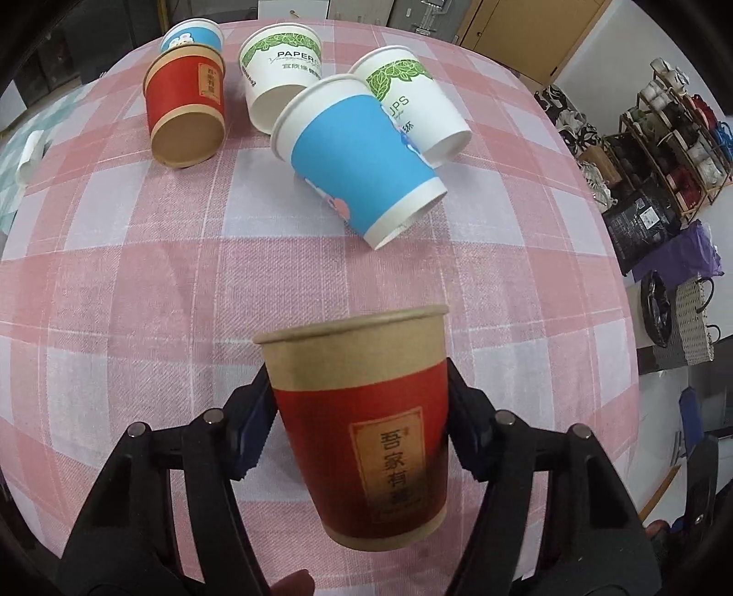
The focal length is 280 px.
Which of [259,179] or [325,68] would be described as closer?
[259,179]

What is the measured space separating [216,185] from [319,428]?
168mm

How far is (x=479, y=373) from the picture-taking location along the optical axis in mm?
157

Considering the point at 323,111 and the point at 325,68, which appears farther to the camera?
the point at 325,68

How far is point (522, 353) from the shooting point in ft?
0.547

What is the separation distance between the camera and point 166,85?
12.1 cm

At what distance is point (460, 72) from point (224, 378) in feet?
1.417

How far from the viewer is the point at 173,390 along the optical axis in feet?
0.403

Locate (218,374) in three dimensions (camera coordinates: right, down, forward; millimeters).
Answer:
(-74, 45, 132)

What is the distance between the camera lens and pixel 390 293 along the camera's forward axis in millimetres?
163

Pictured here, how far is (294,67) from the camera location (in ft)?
0.465

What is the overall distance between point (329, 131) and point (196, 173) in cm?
11.1

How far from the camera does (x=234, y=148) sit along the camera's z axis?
6.98 inches

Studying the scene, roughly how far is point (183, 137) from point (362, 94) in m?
0.119

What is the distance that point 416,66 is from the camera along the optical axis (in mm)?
149

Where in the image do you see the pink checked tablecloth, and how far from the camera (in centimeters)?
(137, 284), 13.5 centimeters

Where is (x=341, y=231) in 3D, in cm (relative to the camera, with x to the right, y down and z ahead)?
(-1.1, -3.6, 17.0)

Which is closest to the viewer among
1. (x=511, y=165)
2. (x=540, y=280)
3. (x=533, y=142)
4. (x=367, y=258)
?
(x=367, y=258)
